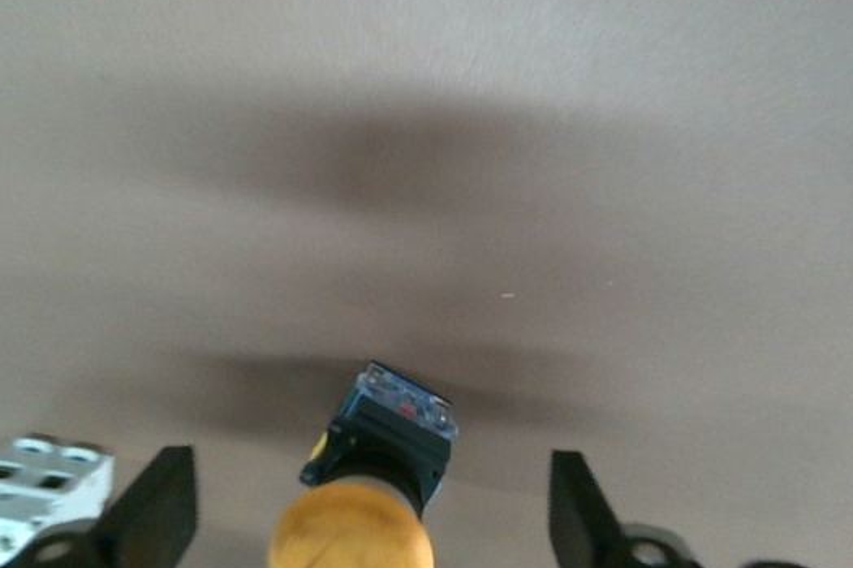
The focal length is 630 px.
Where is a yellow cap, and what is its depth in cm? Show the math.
Position in the image: (349, 554)
Endpoints: (269, 554), (432, 554)
Size in pixels = 432 − 269 = 163 px
Real size ≈ 3.9 cm
Distance = focal length × real size ÷ size in pixels = 630 × 3.9 ÷ 163 = 15.1 cm
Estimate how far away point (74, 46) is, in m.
0.197
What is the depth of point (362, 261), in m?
0.209
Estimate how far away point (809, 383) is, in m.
0.211
